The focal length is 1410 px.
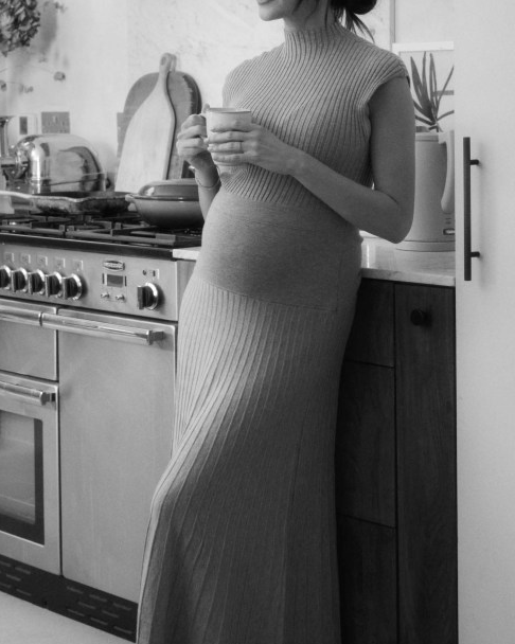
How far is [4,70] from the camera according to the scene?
435cm

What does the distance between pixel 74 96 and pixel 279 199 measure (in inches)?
73.9

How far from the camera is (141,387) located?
295 centimetres

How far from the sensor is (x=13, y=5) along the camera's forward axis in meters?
4.08

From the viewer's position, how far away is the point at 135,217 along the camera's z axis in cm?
344

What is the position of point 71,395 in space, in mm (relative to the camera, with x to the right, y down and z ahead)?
(-415, 164, 3127)

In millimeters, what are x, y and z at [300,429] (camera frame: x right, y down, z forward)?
(76, 190, 2478)

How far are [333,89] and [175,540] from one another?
818mm

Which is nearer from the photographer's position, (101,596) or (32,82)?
(101,596)

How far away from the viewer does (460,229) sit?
233cm

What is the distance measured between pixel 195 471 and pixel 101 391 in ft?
2.30

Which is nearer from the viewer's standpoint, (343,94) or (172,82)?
(343,94)

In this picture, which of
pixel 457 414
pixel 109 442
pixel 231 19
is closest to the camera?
pixel 457 414

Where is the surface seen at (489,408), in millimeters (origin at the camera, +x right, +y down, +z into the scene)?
(385, 144, 2345)

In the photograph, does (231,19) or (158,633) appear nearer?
(158,633)

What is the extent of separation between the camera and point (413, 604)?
251 cm

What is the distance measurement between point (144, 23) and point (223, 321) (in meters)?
1.67

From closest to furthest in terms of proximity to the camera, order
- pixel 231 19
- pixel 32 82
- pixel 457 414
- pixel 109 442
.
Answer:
pixel 457 414 < pixel 109 442 < pixel 231 19 < pixel 32 82

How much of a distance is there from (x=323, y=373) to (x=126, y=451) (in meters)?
0.69

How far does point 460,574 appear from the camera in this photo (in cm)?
242

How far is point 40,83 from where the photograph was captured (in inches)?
168

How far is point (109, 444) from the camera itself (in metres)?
3.04

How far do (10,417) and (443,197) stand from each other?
1240 millimetres
